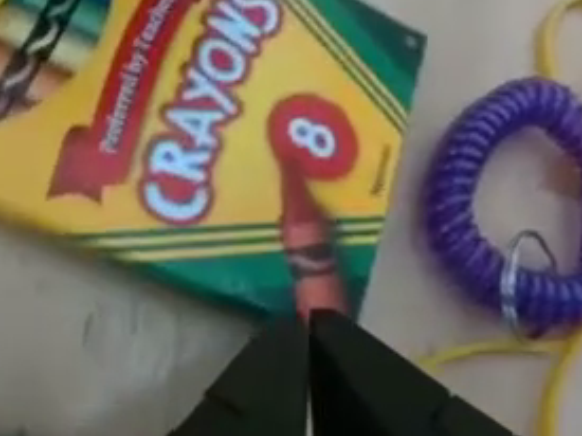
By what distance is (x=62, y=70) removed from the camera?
4.30 inches

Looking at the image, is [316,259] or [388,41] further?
[388,41]

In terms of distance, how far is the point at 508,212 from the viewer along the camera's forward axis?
0.151 m

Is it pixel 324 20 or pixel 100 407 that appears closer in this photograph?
pixel 100 407

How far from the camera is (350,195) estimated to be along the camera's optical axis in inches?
4.84

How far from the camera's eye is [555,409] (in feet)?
0.461

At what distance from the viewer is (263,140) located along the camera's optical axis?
120 mm

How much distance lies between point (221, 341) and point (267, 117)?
4.0cm

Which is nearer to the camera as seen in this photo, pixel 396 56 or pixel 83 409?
pixel 83 409

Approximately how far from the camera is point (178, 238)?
109 millimetres

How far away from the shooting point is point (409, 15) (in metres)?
0.157

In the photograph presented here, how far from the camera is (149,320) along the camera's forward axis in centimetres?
11.4

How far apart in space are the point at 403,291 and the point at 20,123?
0.076m

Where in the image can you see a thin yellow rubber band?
[576,39]

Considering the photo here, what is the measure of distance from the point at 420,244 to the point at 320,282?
32 mm

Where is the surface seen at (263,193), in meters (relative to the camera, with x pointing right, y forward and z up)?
(-0.005, 0.117, 0.004)

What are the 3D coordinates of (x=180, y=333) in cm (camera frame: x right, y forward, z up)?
(-1.9, 11.5, -1.9)

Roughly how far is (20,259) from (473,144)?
9.1cm
